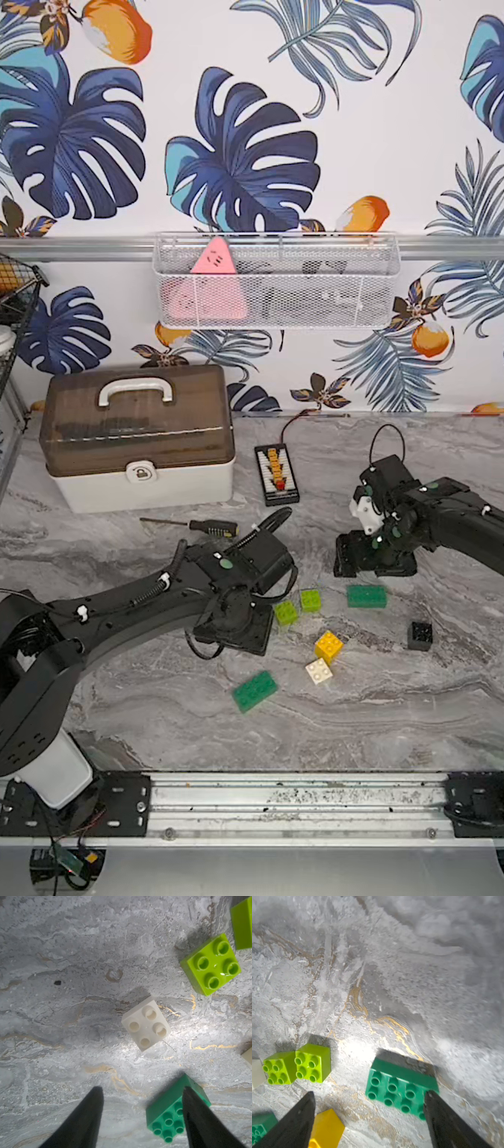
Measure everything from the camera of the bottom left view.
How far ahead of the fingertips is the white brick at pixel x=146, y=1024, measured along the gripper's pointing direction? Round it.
About 0.04 meters.

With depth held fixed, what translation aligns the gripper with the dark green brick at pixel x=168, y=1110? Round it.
Right 0.03 meters and down 0.06 meters.

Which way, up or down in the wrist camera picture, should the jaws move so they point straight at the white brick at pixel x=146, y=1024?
Up.

